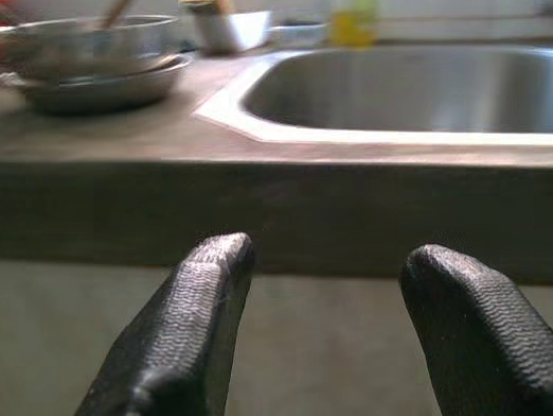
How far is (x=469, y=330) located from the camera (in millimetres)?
69

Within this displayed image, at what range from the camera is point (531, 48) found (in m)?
0.618

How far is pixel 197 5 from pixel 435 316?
2.151 ft

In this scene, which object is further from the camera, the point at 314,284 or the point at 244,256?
the point at 314,284

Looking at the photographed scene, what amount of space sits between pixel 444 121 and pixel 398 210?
1.703 feet

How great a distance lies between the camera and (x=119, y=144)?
0.974ft

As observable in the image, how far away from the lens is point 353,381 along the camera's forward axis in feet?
1.157

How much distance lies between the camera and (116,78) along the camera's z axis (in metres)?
0.357

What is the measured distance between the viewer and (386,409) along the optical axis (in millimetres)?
364

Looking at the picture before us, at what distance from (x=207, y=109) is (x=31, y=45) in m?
0.134

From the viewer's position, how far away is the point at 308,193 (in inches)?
9.98

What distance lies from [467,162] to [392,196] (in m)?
0.044

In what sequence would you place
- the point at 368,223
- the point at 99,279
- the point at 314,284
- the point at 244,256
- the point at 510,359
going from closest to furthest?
the point at 510,359 → the point at 244,256 → the point at 368,223 → the point at 314,284 → the point at 99,279

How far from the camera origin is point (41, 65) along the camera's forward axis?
33.9 cm

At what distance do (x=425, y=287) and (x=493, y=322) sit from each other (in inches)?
0.94

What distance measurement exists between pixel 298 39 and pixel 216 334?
0.673 m

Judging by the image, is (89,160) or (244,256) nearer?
(244,256)

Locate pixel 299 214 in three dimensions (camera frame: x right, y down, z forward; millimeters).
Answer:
(14, 4, 262)

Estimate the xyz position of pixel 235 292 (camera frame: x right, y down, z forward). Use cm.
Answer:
(-0.8, 1.6, 8.1)

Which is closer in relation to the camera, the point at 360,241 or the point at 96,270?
the point at 360,241

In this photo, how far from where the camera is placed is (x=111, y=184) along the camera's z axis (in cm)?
27.6

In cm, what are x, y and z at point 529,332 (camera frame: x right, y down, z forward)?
(3.8, 1.9, 6.2)

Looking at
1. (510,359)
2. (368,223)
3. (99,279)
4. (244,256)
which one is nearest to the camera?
(510,359)
